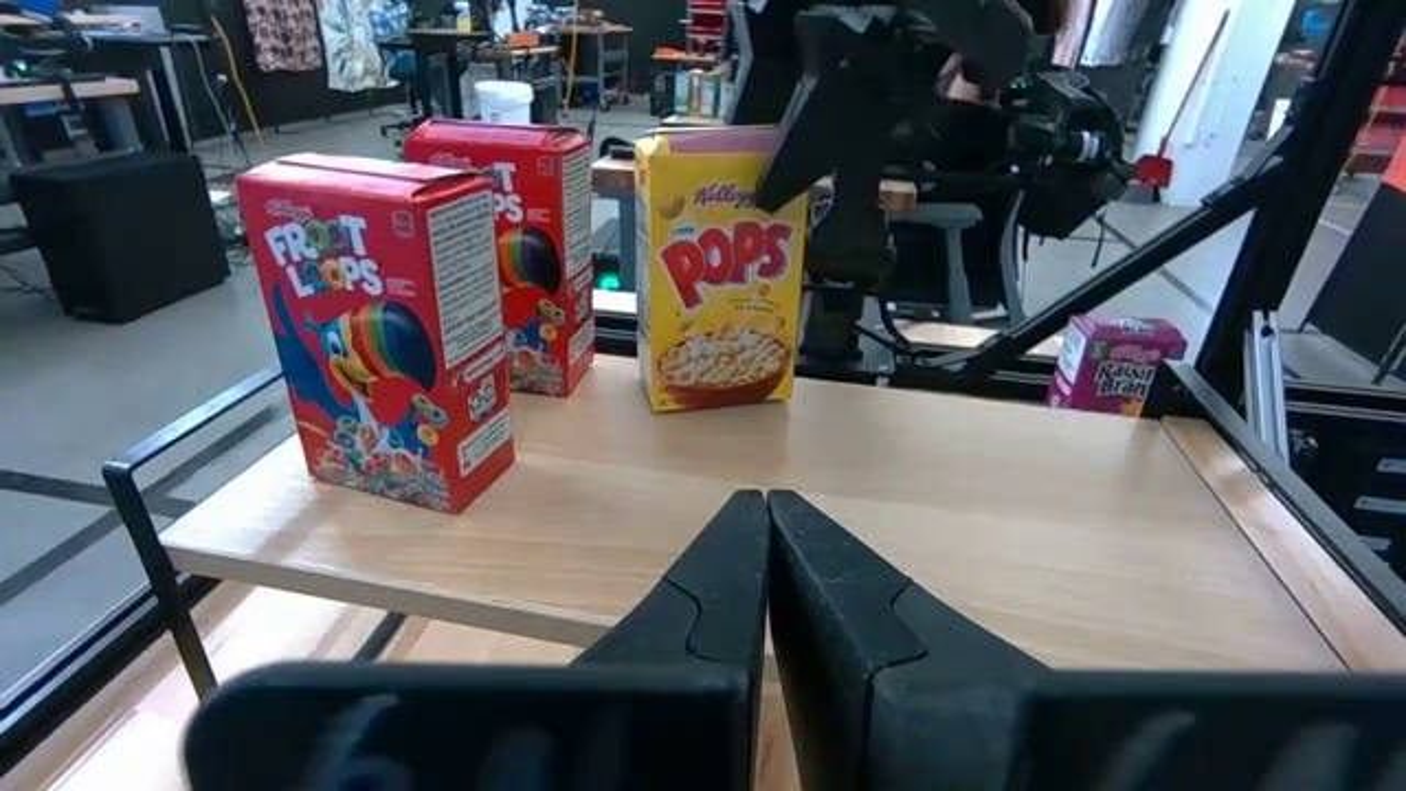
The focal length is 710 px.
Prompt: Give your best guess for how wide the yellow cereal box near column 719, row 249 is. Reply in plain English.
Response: The real-world width of the yellow cereal box near column 719, row 249 is close to 7.5 cm.

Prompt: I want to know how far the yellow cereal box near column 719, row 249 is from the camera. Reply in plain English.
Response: The estimated depth of the yellow cereal box near column 719, row 249 from the camera is 31.5 cm.

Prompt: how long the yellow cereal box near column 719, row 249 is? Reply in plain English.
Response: The true length of the yellow cereal box near column 719, row 249, not its pixel size, is 12.5 cm.

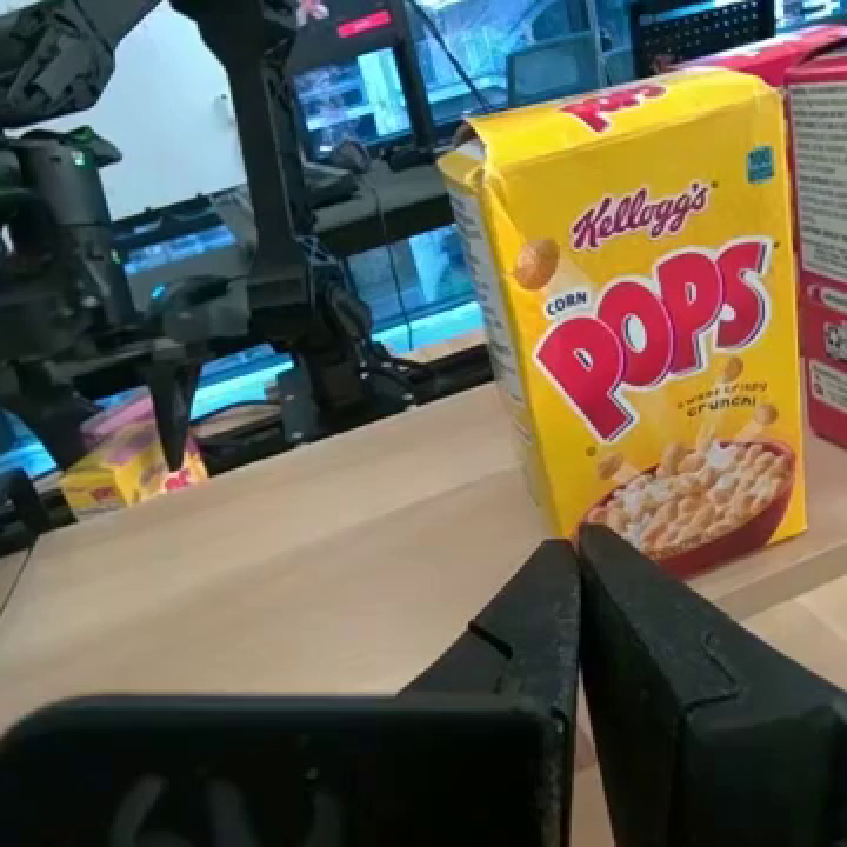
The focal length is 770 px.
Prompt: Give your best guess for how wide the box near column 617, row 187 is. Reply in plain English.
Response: The real-world width of the box near column 617, row 187 is close to 7.7 cm.

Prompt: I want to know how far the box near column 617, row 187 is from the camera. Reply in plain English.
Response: The estimated depth of the box near column 617, row 187 from the camera is 17.0 cm.

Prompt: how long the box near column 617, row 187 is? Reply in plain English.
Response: The true length of the box near column 617, row 187, not its pixel size, is 12.7 cm.

